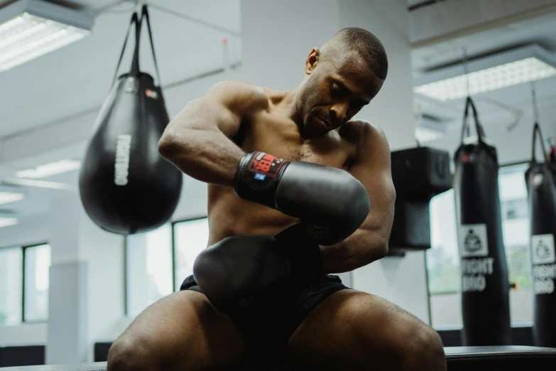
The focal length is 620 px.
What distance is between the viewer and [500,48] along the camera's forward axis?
204 inches

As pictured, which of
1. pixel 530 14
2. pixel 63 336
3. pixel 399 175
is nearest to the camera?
pixel 399 175

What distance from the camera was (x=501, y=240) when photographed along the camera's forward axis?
458cm

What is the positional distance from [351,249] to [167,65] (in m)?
4.40

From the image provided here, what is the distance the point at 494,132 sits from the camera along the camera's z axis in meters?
7.29

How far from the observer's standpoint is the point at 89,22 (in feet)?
14.7

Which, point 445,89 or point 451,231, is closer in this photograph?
point 445,89

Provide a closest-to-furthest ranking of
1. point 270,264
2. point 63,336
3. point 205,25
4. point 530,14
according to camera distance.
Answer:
point 270,264 < point 530,14 < point 205,25 < point 63,336

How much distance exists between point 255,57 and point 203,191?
5.78m

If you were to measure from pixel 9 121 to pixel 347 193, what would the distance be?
21.6 feet

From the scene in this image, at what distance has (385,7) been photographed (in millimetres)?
3680

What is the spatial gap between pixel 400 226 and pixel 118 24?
2.84 meters

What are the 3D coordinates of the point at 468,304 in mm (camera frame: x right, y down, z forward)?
(1385, 866, 4543)

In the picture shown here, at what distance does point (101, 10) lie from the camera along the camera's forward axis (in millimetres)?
4555

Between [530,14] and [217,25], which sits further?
[217,25]

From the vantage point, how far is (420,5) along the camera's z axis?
4.40m

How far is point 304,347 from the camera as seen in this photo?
1.57 metres

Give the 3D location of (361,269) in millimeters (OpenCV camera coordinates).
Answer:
(418, 420, 3141)

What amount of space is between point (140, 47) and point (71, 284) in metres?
4.66

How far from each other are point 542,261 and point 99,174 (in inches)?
150

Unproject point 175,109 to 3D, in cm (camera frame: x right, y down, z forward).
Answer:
(-104, -77, 634)

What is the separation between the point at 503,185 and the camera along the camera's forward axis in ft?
24.4

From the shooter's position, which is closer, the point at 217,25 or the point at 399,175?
the point at 399,175
